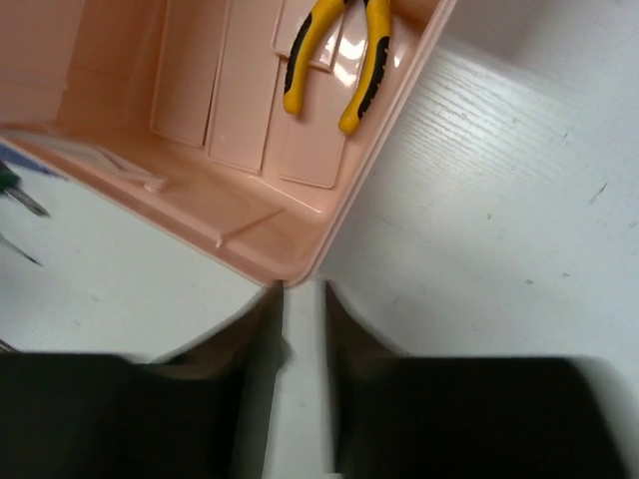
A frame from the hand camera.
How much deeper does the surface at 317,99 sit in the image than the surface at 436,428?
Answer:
Around 23.0 cm, I think.
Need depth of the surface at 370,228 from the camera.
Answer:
Somewhere near 27.9 cm.
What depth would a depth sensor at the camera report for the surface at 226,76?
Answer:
Roughly 27.2 cm.
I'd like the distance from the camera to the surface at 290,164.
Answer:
Depth: 27.4 cm.
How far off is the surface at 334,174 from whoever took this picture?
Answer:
26.5 cm.
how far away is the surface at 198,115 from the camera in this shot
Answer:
I'd say 28.2 cm.
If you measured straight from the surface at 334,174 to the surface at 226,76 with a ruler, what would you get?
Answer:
Around 10.3 cm, point to point.
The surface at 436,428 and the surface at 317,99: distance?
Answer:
It comes to 25.6 cm.
